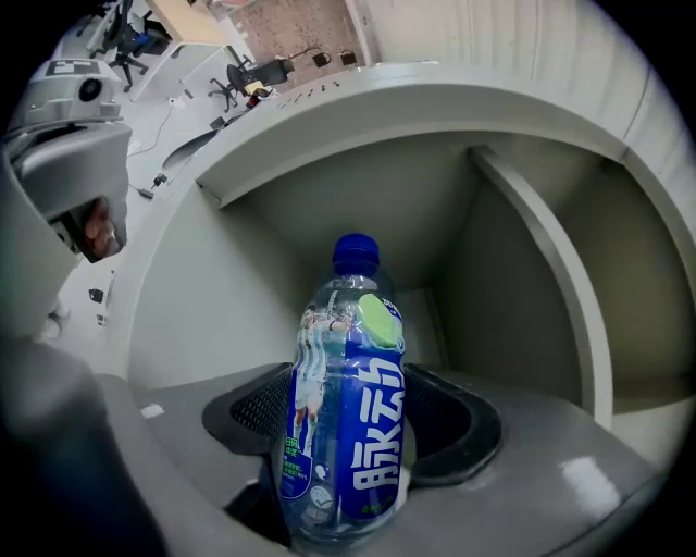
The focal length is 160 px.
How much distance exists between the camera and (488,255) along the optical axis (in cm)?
11.8

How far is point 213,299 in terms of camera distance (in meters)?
0.078

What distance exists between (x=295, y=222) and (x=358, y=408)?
147 mm

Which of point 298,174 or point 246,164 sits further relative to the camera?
point 298,174

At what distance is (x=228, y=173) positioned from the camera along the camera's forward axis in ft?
0.259

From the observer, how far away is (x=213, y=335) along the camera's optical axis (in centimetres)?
7.3

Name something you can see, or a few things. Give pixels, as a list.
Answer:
- clear water bottle [346,419]

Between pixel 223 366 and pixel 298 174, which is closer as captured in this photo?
pixel 223 366

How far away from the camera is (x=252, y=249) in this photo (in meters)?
0.119

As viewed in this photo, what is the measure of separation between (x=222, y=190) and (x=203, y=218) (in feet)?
0.079

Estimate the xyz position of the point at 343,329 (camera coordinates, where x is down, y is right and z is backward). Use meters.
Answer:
(0.024, -0.003, -0.079)

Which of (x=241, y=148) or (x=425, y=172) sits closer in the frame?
(x=241, y=148)

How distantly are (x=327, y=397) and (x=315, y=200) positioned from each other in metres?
0.134

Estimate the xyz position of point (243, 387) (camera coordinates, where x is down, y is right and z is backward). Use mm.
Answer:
(42, -41, -51)

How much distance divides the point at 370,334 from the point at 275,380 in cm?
5.1

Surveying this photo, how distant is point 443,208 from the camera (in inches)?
5.25

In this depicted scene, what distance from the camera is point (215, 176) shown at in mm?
78

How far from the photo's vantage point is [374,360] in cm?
7.4
